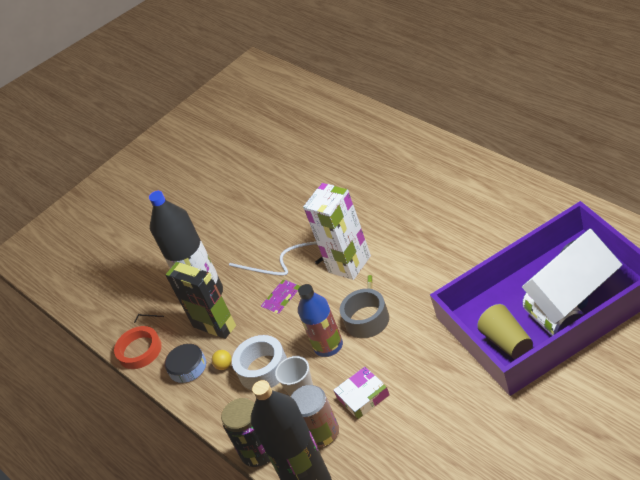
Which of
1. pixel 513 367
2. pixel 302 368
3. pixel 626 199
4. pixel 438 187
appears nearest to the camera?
pixel 513 367

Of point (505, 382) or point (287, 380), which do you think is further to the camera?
point (287, 380)

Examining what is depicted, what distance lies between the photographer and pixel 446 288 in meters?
2.380

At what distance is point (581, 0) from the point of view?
14.628ft

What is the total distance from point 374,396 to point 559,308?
396 mm

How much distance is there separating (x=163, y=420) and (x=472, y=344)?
5.027 feet

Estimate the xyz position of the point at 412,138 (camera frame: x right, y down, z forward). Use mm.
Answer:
(224, -246, 2846)

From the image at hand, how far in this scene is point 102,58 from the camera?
5081 millimetres

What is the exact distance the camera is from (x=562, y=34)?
434.7 cm

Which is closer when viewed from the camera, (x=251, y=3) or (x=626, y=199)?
(x=626, y=199)

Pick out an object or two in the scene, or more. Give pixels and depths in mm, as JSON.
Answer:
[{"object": "cup", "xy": [293, 374], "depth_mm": 2378}, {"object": "can", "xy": [317, 414], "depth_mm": 2213}]

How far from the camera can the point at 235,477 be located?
3348 mm

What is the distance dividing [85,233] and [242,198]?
0.410m

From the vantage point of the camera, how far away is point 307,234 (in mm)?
2711

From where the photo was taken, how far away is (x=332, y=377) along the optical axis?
239.6 centimetres

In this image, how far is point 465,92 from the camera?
426.4 centimetres

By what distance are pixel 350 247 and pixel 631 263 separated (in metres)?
0.585

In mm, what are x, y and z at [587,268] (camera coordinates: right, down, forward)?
(513, 55, 2256)
